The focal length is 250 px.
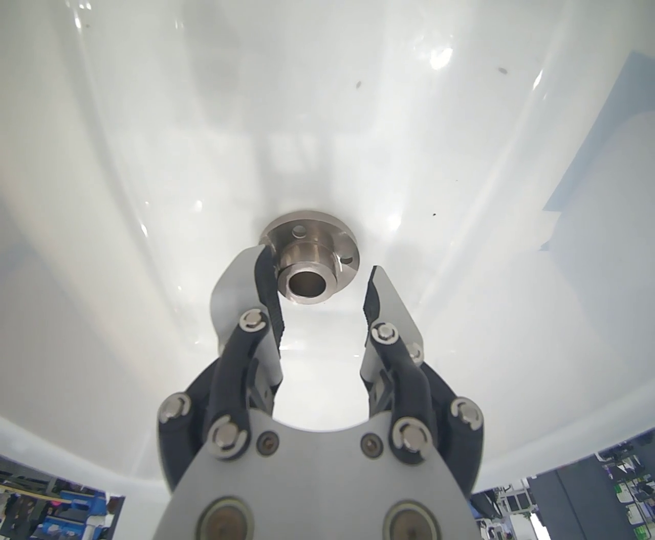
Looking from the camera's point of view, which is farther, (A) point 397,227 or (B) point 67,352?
(B) point 67,352

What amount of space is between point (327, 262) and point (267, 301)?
0.039 m

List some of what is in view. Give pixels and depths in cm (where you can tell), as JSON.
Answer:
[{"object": "clear shallow tray", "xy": [154, 154]}, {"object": "metal flanged bushing", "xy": [309, 260], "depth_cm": 12.1}]

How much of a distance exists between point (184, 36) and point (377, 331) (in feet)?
0.409

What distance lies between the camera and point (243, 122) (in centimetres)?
9.6

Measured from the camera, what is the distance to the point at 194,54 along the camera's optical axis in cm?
8.1

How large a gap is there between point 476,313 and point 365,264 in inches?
3.94

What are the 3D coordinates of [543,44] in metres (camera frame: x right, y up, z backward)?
(0.081, 0.082, -0.076)

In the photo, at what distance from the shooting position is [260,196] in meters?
0.116

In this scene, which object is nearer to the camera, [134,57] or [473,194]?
[134,57]

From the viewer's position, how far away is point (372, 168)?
10.8 cm

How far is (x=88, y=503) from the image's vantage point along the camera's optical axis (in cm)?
213.1

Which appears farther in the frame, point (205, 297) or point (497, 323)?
point (497, 323)

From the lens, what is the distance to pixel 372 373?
0.088 metres

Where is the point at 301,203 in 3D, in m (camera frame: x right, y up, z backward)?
(-0.009, 0.034, -0.119)

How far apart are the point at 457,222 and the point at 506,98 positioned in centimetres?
5.5

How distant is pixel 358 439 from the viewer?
5.9 cm

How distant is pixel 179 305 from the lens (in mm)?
167
